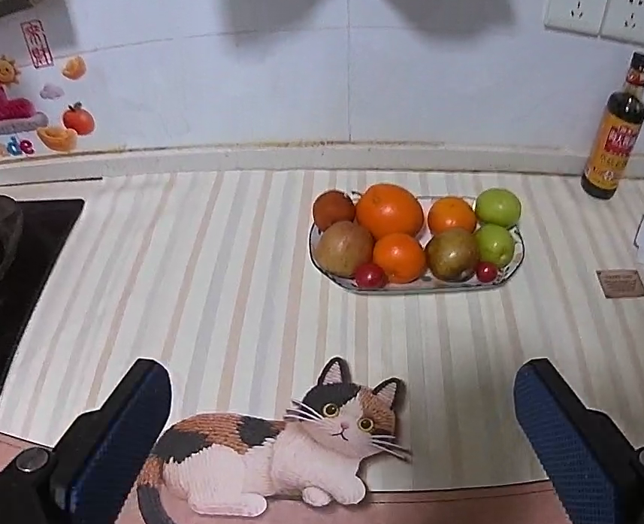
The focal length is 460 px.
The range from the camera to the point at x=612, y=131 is 21.4 inches.
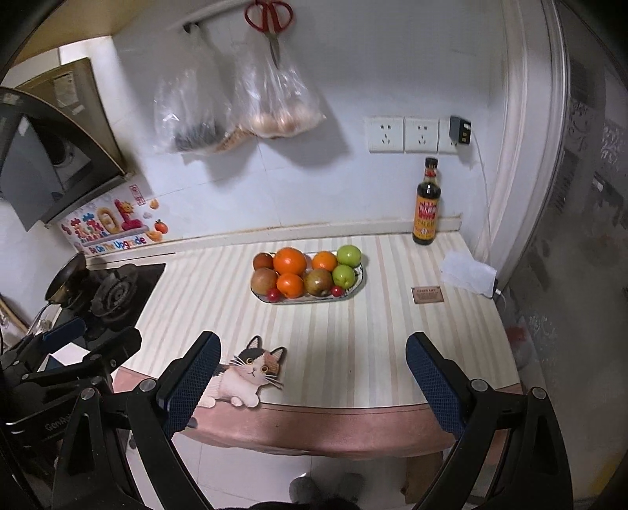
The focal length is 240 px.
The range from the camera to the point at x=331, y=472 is 30.6 inches.
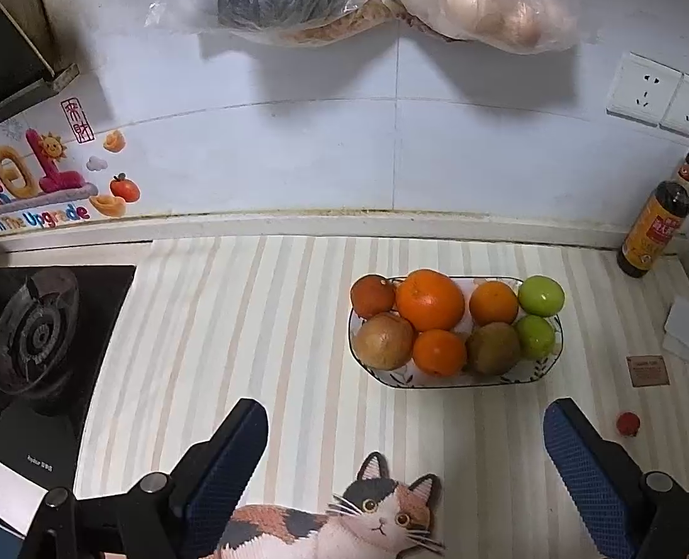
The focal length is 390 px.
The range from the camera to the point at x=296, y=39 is 12.2 inches.
